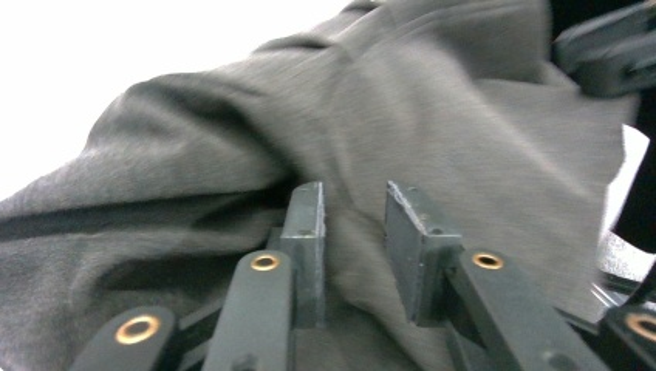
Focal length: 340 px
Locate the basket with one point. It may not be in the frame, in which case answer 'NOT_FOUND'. NOT_FOUND
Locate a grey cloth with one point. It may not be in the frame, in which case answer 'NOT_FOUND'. (325, 139)
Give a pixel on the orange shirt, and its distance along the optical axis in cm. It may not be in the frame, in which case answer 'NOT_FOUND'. NOT_FOUND
